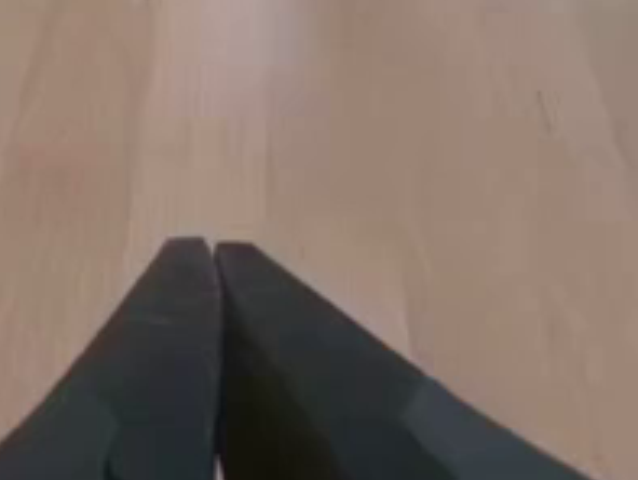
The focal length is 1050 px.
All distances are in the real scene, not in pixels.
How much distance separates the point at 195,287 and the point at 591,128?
14.89 inches

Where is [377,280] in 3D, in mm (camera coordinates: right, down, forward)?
(18, 13, 369)

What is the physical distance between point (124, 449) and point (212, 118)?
0.345 meters

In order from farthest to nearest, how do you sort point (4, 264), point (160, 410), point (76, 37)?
point (76, 37)
point (4, 264)
point (160, 410)

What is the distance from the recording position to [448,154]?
1.374 ft

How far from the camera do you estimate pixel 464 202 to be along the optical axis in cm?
40.4

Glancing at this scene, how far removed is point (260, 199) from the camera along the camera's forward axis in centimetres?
38.0

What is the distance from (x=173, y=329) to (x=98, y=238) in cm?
27.6

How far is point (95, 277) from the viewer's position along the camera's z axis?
34.1 cm

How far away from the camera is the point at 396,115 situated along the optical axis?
429mm

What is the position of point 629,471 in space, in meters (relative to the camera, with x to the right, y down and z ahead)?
(0.089, 0.067, 0.342)

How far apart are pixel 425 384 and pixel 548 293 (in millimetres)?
314

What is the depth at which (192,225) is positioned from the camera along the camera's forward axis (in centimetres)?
36.6

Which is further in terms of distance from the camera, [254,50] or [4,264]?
[254,50]

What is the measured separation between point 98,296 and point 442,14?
0.226 meters

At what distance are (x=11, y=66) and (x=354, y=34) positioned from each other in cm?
14.9

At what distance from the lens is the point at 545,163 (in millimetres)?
429

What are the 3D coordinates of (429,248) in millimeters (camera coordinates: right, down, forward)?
(37, 2, 384)

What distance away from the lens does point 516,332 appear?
1.208ft

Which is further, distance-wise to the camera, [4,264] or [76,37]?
[76,37]

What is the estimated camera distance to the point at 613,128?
0.452 m

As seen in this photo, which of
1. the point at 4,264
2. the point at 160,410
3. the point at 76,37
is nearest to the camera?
the point at 160,410
